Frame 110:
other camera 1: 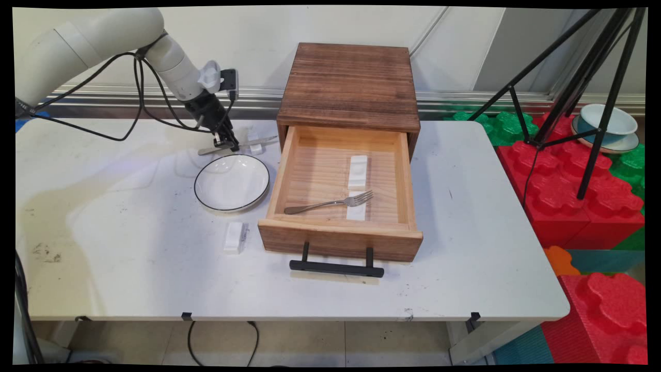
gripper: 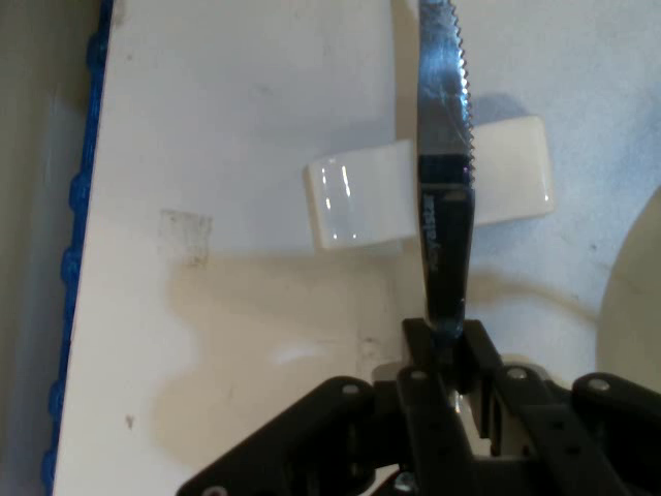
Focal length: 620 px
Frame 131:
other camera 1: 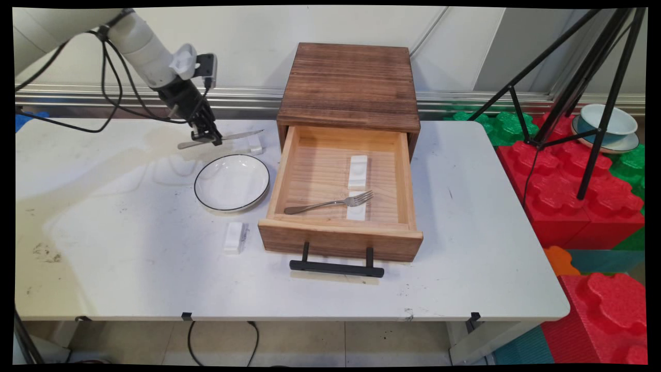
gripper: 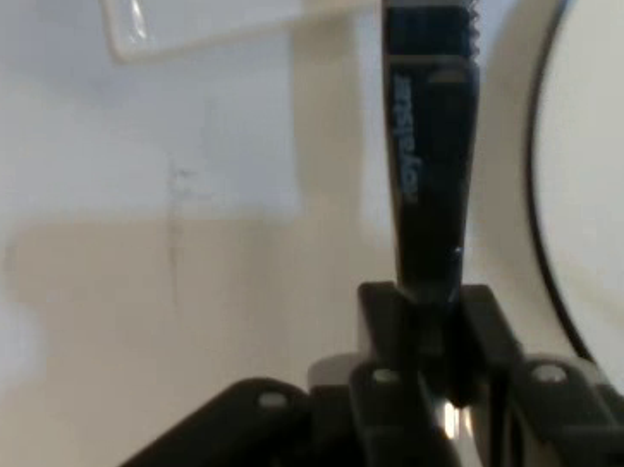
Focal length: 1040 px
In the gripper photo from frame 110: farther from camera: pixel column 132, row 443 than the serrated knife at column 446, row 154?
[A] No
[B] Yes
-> B
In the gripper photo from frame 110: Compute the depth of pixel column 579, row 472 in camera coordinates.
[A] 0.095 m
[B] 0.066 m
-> A
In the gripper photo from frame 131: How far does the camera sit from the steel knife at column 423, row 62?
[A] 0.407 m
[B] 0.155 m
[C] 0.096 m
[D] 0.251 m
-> B
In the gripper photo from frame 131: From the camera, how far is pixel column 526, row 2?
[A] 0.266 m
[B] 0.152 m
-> A
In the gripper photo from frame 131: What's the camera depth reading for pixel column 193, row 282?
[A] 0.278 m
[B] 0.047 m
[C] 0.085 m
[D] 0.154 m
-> A
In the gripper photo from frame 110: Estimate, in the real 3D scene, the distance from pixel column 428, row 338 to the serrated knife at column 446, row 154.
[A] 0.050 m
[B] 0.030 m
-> A
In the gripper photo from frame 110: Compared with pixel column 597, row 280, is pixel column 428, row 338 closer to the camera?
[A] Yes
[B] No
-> A
